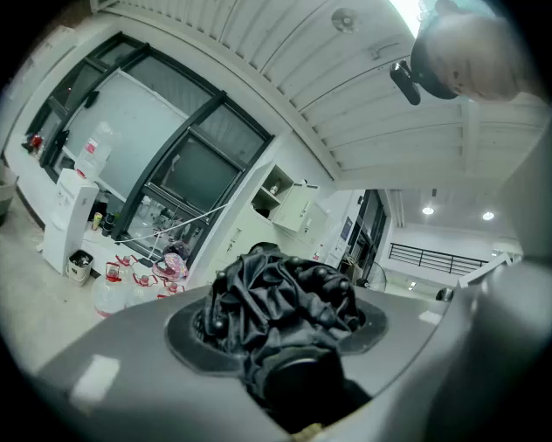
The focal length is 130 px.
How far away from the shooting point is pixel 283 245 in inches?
44.71

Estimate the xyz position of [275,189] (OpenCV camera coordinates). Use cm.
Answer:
(-0.4, -28.9, 120.0)

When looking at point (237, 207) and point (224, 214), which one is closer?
point (237, 207)

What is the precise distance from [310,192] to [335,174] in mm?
1291

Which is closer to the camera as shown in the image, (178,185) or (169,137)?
(169,137)

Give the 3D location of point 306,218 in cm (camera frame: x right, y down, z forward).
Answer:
(29.0, -2.1, 124.7)

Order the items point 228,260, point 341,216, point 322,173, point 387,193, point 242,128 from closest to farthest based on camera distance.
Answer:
1. point 228,260
2. point 242,128
3. point 322,173
4. point 341,216
5. point 387,193

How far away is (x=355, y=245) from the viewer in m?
3.395

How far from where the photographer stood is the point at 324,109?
3.993 feet

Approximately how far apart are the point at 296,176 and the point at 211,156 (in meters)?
1.069

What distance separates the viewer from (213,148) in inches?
51.49

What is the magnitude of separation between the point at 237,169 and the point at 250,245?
1028 millimetres

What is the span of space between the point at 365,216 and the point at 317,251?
306.1 cm

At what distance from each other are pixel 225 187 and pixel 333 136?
1.563 meters

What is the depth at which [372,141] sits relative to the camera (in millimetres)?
1264

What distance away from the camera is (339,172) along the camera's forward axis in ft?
6.526

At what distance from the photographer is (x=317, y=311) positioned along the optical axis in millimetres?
73

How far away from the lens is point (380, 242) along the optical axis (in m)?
4.616

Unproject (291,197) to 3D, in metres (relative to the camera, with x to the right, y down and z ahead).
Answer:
(0.127, -0.193, 1.079)

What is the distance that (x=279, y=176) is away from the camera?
1.148m

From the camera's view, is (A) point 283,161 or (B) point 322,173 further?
(B) point 322,173

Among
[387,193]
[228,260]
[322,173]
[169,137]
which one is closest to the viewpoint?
[228,260]

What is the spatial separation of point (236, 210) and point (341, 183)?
176.2 cm
